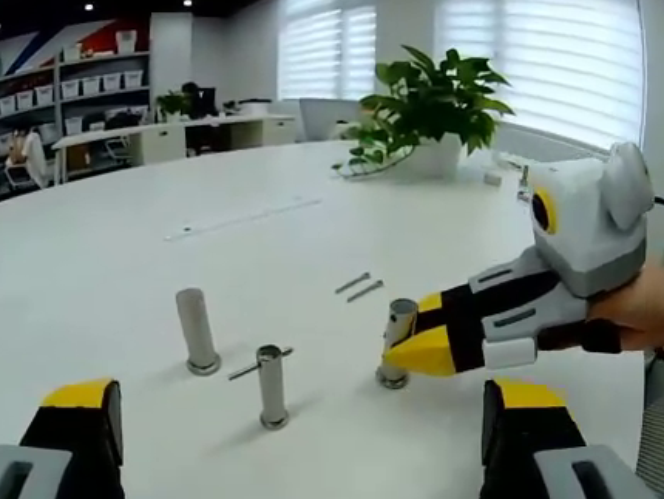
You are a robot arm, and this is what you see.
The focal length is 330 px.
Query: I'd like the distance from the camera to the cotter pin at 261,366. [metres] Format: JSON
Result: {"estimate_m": 0.161}
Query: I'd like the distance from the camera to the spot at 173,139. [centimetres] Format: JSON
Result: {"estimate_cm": 250.2}
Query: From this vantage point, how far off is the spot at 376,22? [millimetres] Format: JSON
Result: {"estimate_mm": 2635}
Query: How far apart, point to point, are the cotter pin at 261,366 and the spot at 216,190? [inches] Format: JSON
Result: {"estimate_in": 21.8}
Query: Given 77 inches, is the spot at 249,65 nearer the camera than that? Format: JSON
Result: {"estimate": false}
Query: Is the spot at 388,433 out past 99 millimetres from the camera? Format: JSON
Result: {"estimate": true}
